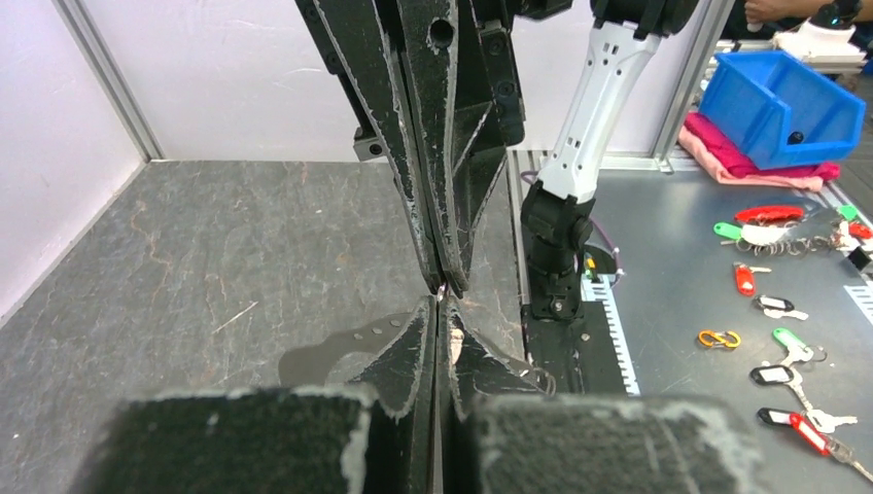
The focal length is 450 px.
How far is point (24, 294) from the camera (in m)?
0.636
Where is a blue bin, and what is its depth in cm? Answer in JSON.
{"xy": [771, 100], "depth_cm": 72.9}
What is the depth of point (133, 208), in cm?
77.1
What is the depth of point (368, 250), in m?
0.693
